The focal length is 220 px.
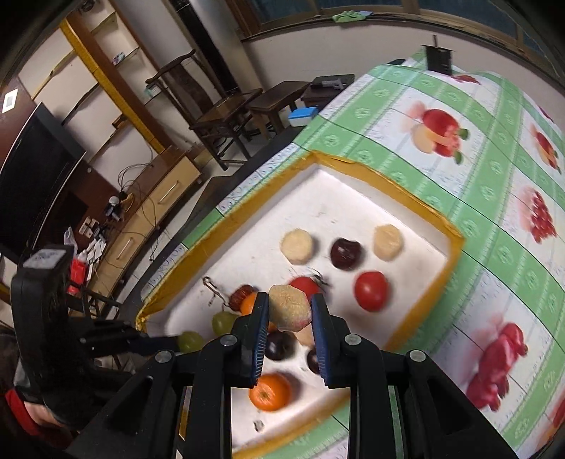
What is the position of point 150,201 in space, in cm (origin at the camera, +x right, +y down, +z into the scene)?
(-101.0, -30.6, 134.7)

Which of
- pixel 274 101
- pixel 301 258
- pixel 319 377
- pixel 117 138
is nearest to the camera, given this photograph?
pixel 319 377

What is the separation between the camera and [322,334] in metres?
0.084

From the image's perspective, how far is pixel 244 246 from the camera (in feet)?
0.775

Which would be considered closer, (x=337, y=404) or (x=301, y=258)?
(x=337, y=404)

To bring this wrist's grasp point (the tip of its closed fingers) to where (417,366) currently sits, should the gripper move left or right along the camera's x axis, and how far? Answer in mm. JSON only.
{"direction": "right", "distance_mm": 44}

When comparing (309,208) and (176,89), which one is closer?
(309,208)

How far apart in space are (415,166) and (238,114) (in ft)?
4.259

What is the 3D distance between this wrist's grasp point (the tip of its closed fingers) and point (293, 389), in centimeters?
9.3

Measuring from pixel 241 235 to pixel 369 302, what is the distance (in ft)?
0.501

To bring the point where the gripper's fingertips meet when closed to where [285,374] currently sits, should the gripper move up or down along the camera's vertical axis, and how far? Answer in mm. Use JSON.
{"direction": "down", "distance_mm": 77}

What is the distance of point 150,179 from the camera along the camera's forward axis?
1404 millimetres

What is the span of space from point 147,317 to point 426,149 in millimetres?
390

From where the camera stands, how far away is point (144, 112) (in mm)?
1180

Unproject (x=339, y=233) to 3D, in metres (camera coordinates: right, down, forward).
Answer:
(0.050, -0.009, 0.209)

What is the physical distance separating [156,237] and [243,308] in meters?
1.651

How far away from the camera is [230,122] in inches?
45.86

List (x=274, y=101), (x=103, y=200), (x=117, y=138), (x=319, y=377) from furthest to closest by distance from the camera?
(x=103, y=200)
(x=117, y=138)
(x=274, y=101)
(x=319, y=377)

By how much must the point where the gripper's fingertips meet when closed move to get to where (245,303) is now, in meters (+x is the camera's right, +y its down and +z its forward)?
(-0.038, 0.015, 0.051)

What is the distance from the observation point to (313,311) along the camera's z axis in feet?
0.347

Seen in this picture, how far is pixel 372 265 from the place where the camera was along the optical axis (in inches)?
7.31

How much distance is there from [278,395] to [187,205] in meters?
1.648

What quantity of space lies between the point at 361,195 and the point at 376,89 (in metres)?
0.196

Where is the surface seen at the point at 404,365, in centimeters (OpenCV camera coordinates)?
(4.3, 4.5, 6.3)

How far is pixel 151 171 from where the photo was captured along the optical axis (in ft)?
4.814

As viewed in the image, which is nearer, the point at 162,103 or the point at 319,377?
the point at 319,377

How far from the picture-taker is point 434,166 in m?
0.204
